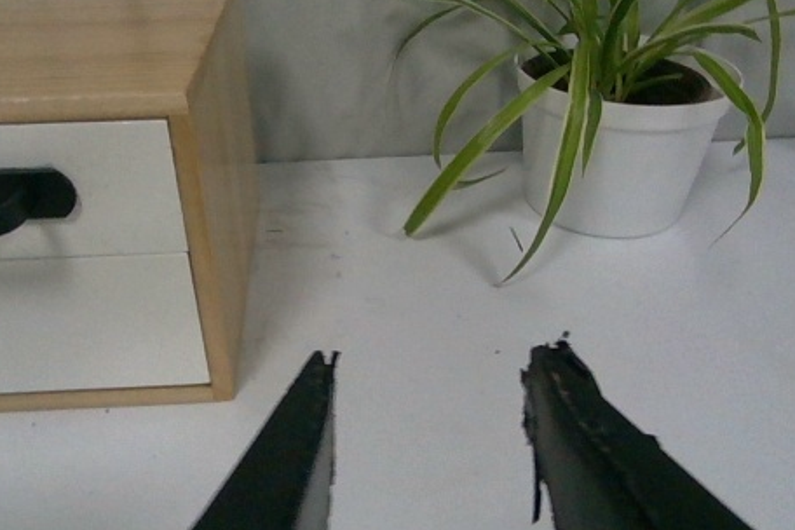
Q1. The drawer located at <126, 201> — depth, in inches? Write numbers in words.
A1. fourteen inches

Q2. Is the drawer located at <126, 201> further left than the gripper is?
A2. yes

